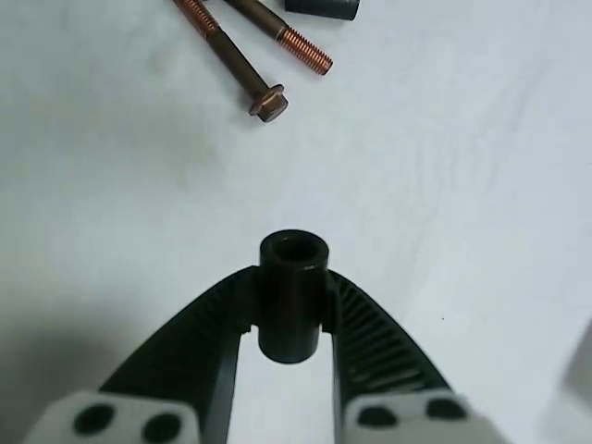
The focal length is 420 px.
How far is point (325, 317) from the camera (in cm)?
12.9
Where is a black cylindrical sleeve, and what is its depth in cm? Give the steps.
Pixel: (293, 306)
Edge pixels: (289, 364), (294, 230)
Size in pixels = sqrt((294 - 289)^2 + (364 - 230)^2) = 134 px
True size: about 4.3 cm
Distance from the camera = focal length * true size / size in pixels = 420 * 4.3 / 134 = 13.5 cm
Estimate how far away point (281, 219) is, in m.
0.21
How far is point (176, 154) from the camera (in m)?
0.20
